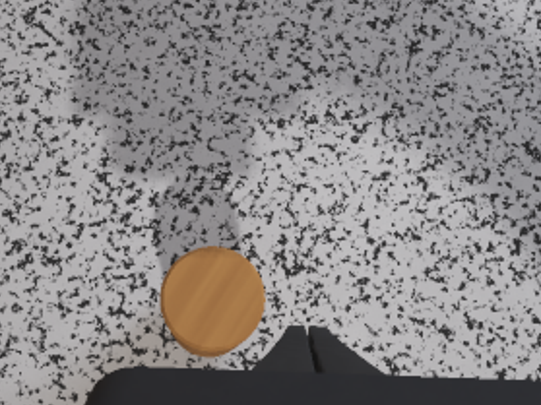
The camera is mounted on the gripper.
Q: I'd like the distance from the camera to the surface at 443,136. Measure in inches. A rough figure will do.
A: 13 in.
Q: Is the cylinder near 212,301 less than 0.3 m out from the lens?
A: Yep.
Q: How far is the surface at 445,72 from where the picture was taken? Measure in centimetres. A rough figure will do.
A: 34 cm.
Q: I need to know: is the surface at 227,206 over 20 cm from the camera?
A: Yep.
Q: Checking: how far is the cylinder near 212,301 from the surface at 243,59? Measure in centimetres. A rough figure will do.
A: 15 cm.
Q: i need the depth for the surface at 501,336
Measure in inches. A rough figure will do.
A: 12 in.
